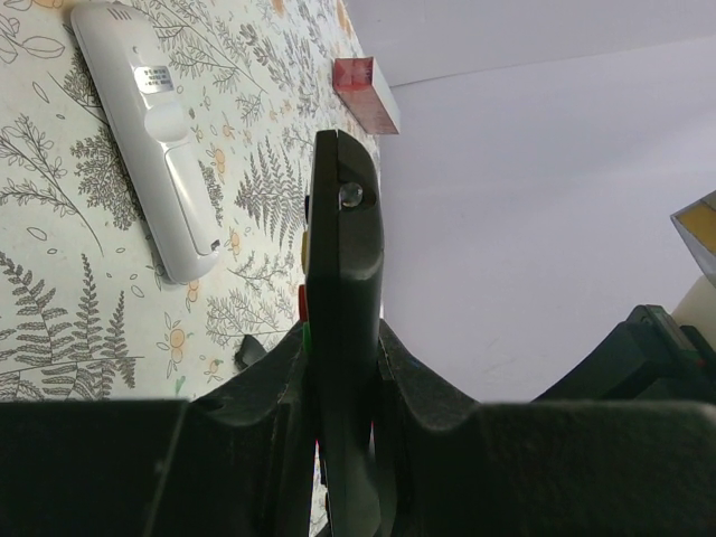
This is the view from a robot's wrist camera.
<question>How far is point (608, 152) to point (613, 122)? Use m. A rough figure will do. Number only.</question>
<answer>0.06</answer>
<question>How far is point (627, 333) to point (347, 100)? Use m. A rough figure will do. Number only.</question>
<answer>0.54</answer>
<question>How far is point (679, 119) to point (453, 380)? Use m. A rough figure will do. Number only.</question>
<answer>0.61</answer>
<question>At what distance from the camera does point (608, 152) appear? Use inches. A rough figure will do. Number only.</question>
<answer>31</answer>
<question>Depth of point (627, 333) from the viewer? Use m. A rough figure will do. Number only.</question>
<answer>0.16</answer>
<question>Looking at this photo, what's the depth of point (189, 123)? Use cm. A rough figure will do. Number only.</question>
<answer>28</answer>
